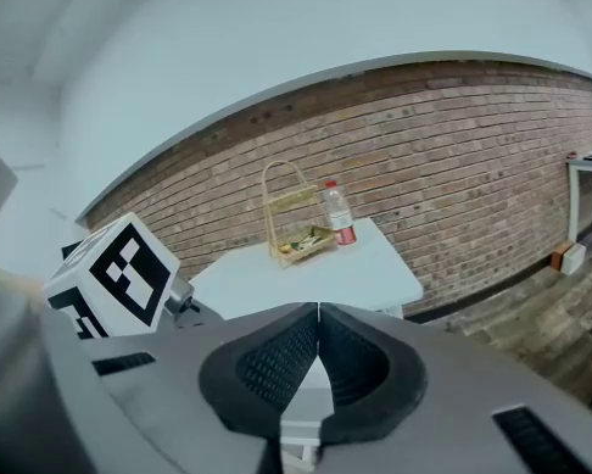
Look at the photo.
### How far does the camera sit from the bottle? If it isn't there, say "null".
roughly 51.0cm

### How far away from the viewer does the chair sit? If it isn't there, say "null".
null

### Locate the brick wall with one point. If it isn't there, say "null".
(476,150)

